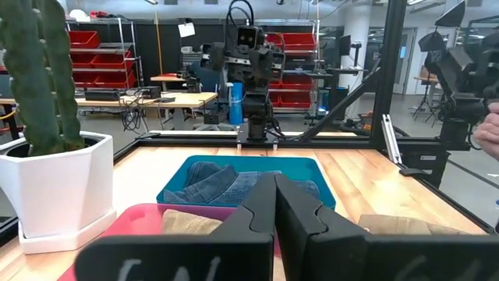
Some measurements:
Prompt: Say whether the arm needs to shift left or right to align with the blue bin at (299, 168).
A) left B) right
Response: B) right

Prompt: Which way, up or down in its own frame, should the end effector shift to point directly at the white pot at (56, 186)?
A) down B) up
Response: A) down

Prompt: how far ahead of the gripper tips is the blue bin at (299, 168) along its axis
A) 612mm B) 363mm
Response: B) 363mm

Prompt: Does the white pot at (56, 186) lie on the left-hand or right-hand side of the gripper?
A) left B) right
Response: A) left

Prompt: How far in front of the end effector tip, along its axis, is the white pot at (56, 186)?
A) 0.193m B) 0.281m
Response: A) 0.193m

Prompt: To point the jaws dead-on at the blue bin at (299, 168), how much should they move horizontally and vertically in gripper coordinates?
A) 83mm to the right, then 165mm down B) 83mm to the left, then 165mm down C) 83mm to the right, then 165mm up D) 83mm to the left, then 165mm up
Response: A) 83mm to the right, then 165mm down

